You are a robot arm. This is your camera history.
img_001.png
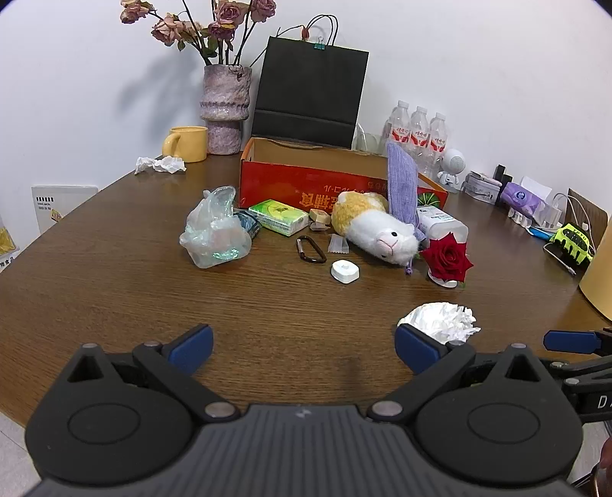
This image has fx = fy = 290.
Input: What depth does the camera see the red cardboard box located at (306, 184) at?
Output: Approx. 39.3 centimetres
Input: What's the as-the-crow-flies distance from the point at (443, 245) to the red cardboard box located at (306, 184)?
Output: Approx. 20.2 centimetres
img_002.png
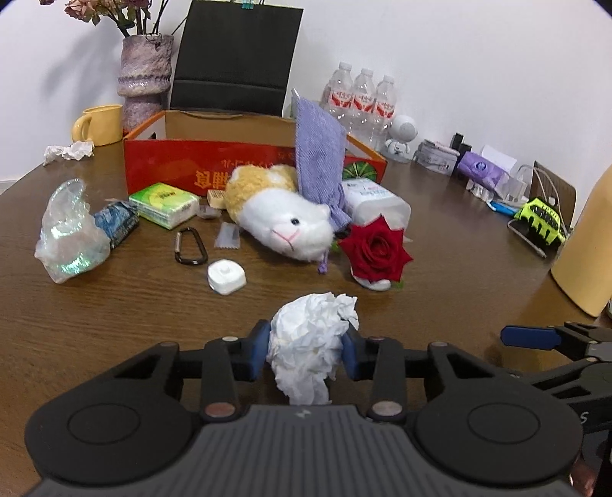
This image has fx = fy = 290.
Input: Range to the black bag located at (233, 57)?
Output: Approx. 49.4 centimetres
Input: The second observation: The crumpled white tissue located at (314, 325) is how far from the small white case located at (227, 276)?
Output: Approx. 10.4 centimetres
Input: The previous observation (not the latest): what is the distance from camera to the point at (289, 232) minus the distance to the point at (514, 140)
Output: Approx. -42.1 centimetres
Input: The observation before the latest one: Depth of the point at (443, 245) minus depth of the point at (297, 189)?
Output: Approx. -9.4 centimetres
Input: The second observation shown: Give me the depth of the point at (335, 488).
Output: Approx. 3.7 centimetres
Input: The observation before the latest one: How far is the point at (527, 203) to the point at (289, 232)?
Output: Approx. 72.9 centimetres
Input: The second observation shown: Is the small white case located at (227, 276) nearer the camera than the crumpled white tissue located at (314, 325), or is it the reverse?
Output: The crumpled white tissue
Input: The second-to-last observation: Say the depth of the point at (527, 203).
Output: Approx. 63.0 centimetres
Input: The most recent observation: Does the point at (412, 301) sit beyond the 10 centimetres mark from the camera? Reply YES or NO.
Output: YES
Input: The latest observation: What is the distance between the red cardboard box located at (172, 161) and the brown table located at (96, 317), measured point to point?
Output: Approx. 19.7 centimetres
